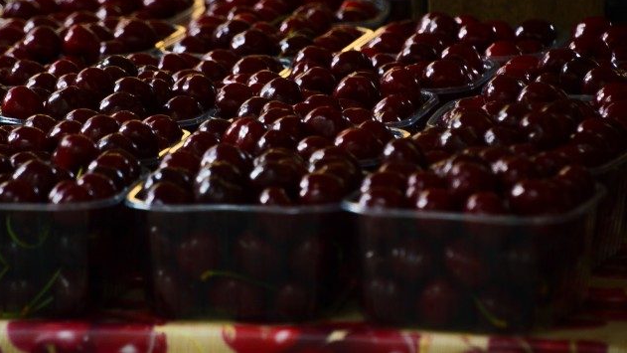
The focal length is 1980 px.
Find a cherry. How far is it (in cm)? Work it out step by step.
Location: (536, 198)
Endpoints: (508, 196), (566, 204)
Size in pixels = sqrt((566 - 508)**2 + (204 - 196)**2) = 59 px
Real size ~ 2.7 cm
Depth = focal length * real size / size in pixels = 1980 * 2.7 / 59 = 90.6 cm
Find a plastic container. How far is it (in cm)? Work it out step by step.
Location: (473, 266)
Endpoints: (358, 268), (590, 266)
Size in pixels = sqrt((590 - 358)**2 + (268 - 266)**2) = 232 px
Real size ~ 10.5 cm
Depth = focal length * real size / size in pixels = 1980 * 10.5 / 232 = 89.6 cm
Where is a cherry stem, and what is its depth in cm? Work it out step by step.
Location: (235, 276)
Endpoints: (202, 272), (275, 287)
Size in pixels = sqrt((275 - 202)**2 + (287 - 272)**2) = 75 px
Real size ~ 3.5 cm
Depth = focal length * real size / size in pixels = 1980 * 3.5 / 75 = 92.4 cm
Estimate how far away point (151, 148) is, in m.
1.021
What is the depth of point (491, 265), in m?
0.881
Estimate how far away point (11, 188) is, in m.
0.935
